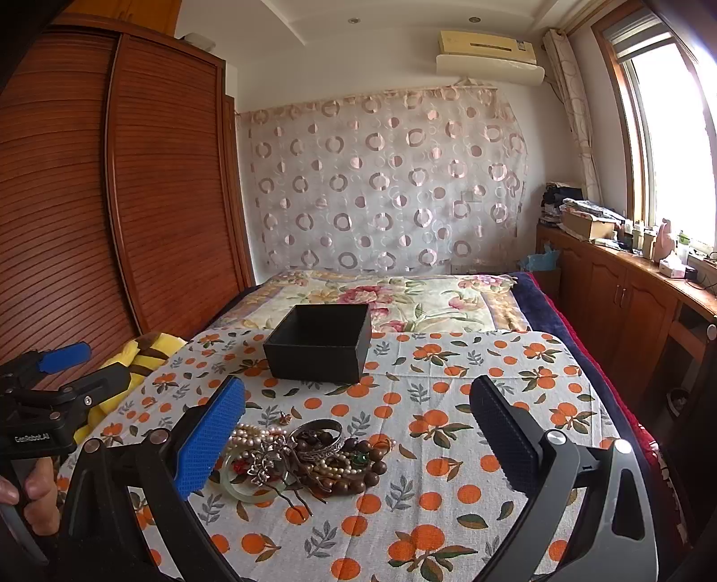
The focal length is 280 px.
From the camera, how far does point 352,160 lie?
6.397ft

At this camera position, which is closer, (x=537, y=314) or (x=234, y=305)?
(x=537, y=314)

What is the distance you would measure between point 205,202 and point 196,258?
0.281 m

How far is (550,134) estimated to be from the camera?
59.70 inches

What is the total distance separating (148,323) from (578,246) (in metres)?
2.242

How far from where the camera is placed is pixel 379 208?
2.071m

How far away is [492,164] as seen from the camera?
5.705 ft

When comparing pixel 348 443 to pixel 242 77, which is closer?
pixel 348 443

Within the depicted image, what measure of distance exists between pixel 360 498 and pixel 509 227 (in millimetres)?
2214

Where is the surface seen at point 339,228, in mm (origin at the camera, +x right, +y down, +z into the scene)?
(-140, -594, 2191)

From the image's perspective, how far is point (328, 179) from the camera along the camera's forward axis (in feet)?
6.702

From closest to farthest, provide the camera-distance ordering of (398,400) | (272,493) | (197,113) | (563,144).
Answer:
(272,493) < (398,400) < (197,113) < (563,144)

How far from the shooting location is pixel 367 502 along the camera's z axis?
190 millimetres

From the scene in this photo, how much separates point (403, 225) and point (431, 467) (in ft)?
6.696

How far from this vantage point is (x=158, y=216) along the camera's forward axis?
0.833m

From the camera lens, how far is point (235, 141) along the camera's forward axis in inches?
76.00

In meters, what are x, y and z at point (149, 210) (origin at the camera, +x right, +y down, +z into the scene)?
(-0.785, -0.348, 0.782)

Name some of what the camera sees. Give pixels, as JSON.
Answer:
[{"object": "open black box", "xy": [320, 343]}, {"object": "green bangle", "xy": [241, 488]}, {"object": "silver bracelet", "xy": [320, 437]}]
